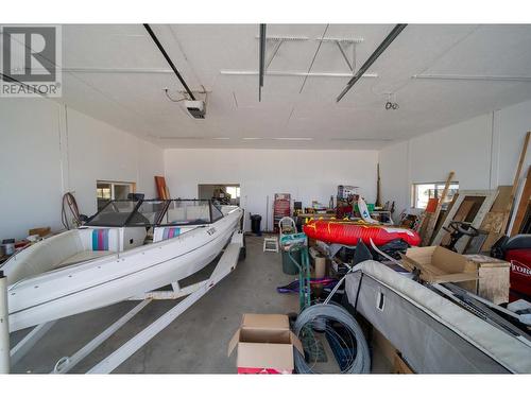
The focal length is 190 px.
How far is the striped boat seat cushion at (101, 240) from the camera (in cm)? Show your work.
Edge pixels: (100, 228), (100, 251)
True span ≈ 24.4 cm
Apparent span = 251 − 228 = 23 px
Depth = focal length × true span ÷ apparent span = 190 × 24.4 ÷ 23 = 201.6 cm
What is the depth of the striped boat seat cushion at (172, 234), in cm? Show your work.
Edge pixels: (163, 234), (180, 232)
True span ≈ 20.4 cm
Apparent span = √((180 − 163)² + (234 − 232)²) = 17 px
Depth = focal length × true span ÷ apparent span = 190 × 20.4 ÷ 17 = 228.0 cm
